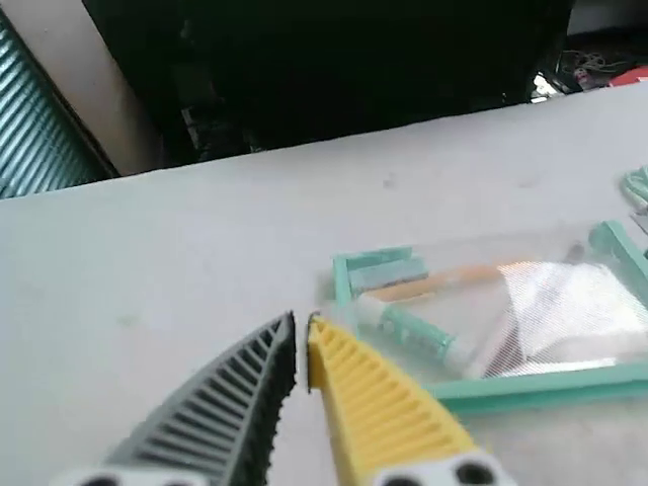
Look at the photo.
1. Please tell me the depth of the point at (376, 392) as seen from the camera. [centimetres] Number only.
10.5
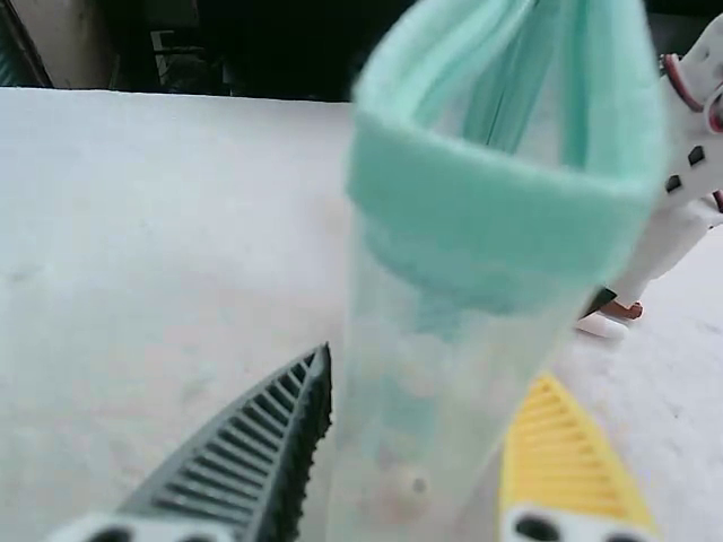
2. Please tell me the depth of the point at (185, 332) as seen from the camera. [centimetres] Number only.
28.1
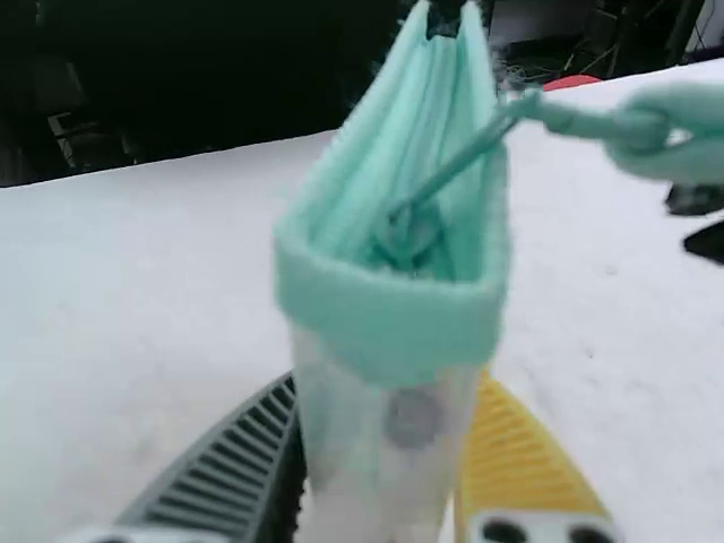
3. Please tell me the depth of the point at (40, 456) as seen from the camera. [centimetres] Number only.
26.7
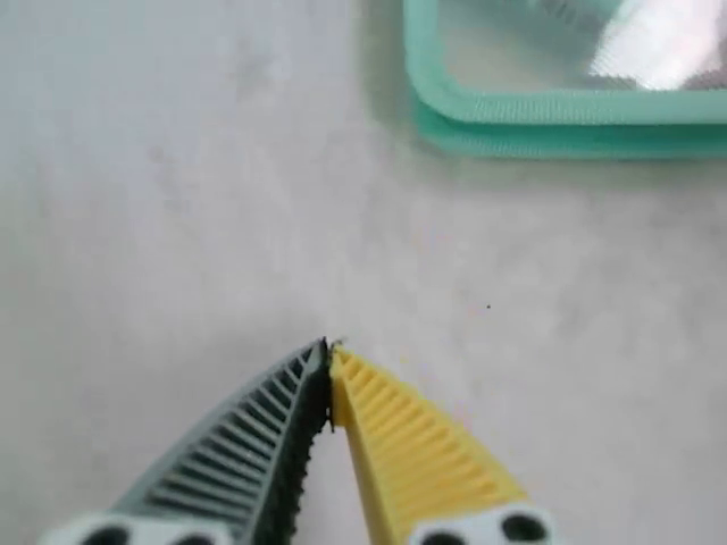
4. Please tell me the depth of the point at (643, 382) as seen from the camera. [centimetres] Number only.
15.2
